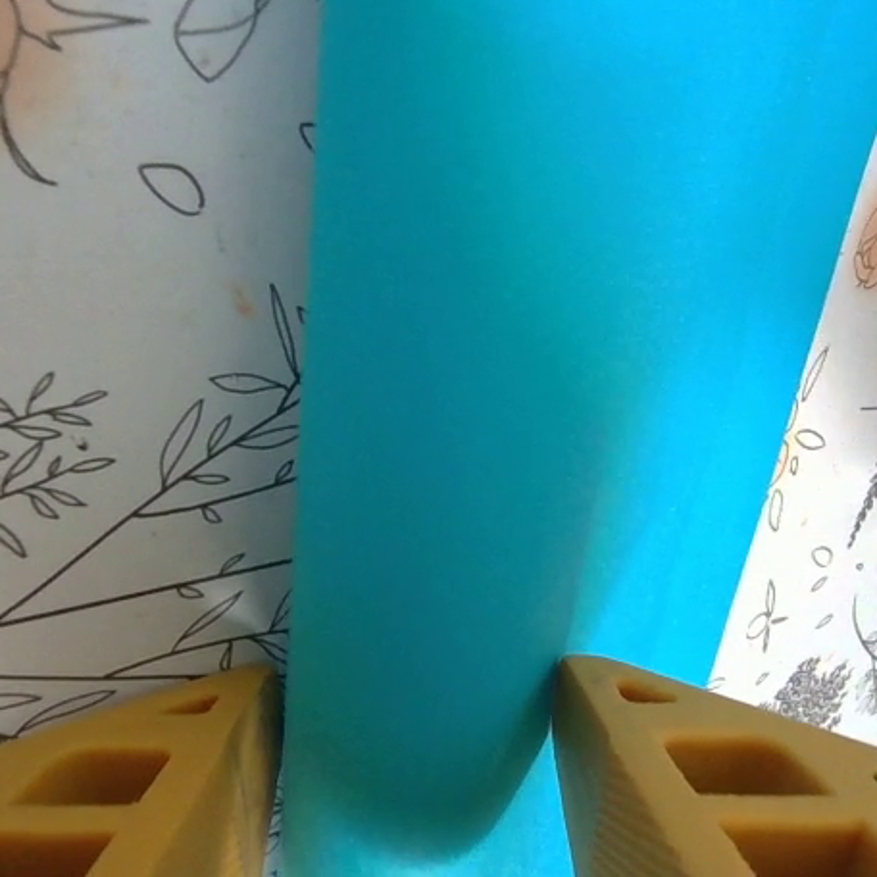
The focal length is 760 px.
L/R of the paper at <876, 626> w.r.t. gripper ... Right.
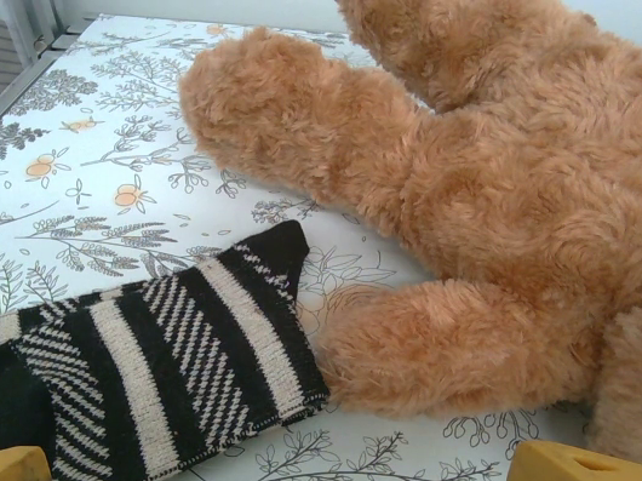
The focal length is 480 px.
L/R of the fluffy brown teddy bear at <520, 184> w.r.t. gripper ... Right.
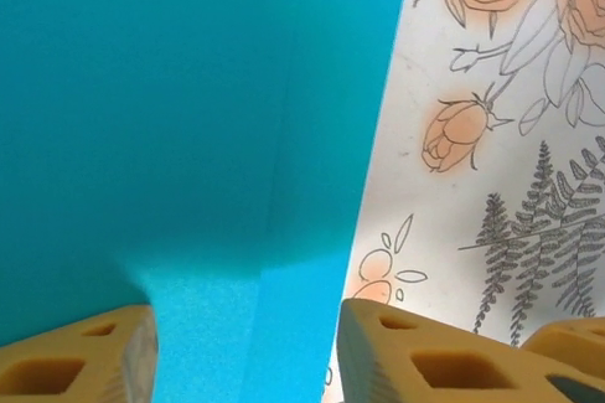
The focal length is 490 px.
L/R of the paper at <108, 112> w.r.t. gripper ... Left.
